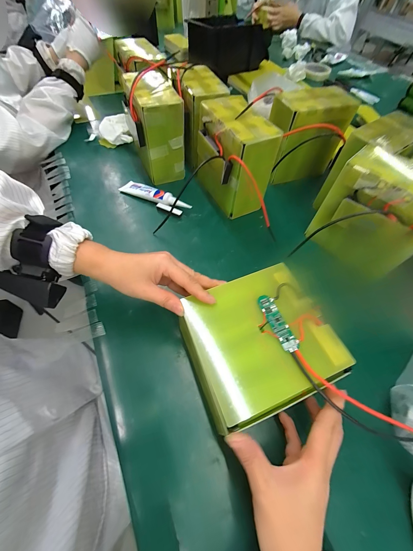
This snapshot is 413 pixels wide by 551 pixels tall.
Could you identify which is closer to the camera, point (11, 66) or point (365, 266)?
point (365, 266)

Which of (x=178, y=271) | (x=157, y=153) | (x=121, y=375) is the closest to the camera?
(x=178, y=271)

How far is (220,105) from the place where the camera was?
0.375 m

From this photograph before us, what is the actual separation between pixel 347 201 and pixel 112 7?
109.8 cm

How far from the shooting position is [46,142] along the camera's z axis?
49.8cm

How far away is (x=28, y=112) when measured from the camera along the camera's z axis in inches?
18.78

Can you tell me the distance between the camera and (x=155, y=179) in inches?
18.86

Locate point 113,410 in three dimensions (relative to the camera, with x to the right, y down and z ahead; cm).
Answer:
(-10.5, 15.3, 26.1)

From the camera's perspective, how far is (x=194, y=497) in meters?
0.227

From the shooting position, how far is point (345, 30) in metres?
0.978

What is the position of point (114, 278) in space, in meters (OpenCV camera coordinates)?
(-0.104, 0.004, 0.259)

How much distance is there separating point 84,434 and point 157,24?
1517 millimetres

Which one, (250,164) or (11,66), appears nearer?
(250,164)

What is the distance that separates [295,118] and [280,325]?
36.5 centimetres

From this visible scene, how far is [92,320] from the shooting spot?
31.5 centimetres

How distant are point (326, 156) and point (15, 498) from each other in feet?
2.149

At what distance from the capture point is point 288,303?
264 millimetres

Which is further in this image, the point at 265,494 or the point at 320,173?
the point at 320,173

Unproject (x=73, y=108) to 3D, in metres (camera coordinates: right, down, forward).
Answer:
(-0.320, -0.402, 0.551)

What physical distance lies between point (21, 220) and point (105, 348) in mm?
176

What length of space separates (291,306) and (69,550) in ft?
0.973

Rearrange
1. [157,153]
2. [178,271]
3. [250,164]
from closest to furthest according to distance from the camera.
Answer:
[178,271]
[250,164]
[157,153]

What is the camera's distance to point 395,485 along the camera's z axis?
0.789ft
